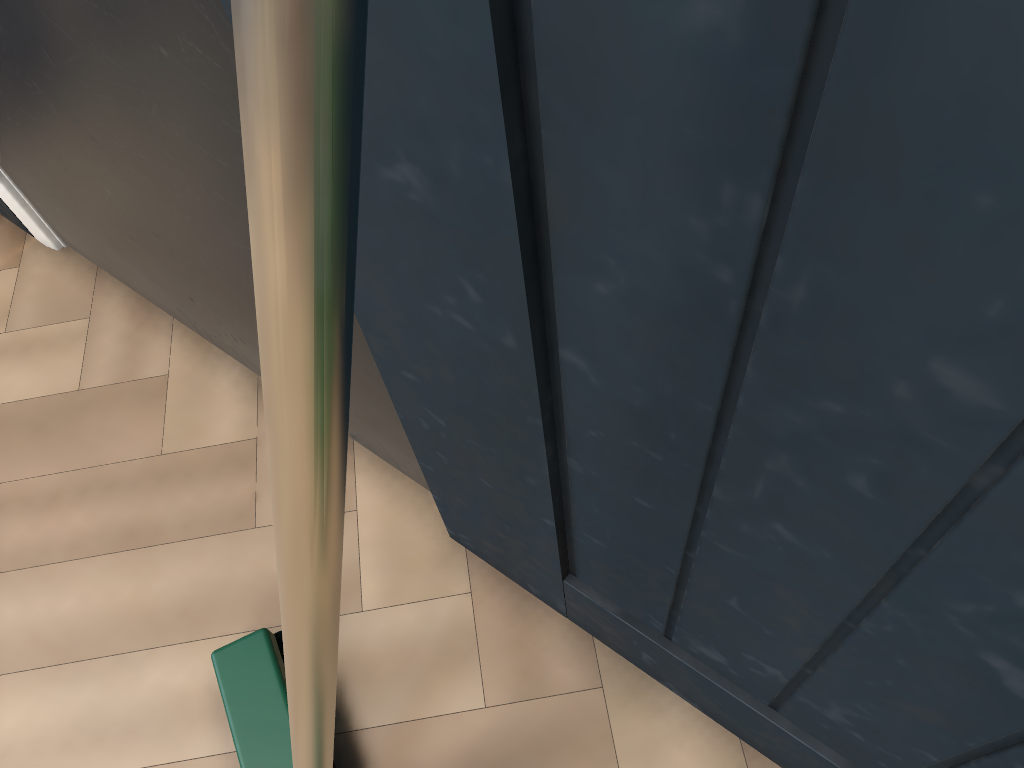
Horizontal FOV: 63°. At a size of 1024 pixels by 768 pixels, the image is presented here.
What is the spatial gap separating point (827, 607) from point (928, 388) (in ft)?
0.74

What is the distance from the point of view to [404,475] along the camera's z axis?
38.64 inches

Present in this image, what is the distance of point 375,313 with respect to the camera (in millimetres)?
548

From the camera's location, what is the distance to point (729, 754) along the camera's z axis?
2.605 ft

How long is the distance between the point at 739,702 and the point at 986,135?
0.60 metres

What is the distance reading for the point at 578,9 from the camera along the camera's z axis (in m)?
0.26

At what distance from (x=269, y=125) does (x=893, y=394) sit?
0.25 meters

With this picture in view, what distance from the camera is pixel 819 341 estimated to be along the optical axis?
0.31 metres

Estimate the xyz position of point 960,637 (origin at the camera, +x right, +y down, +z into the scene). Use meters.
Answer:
(0.219, 0.124, 0.405)

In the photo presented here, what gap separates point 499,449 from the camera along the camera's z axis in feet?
1.97

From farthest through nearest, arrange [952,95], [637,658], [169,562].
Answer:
[169,562], [637,658], [952,95]

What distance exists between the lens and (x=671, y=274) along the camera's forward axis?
33.1cm

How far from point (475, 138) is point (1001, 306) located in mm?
195

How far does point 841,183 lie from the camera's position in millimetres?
246

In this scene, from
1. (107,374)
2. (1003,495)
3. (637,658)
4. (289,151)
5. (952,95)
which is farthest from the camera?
(107,374)

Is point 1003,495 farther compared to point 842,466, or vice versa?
point 842,466

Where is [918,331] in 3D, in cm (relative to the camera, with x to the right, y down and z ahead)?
(13.3, -1.7, 27.2)

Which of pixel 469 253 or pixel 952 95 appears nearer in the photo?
pixel 952 95

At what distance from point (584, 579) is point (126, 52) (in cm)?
54.9

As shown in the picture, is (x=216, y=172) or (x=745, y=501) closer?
(x=745, y=501)

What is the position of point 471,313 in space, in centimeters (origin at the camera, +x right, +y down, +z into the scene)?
(-2.2, -3.9, 45.6)

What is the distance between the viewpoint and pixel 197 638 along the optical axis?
90.1cm

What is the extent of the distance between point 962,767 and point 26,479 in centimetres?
102.6
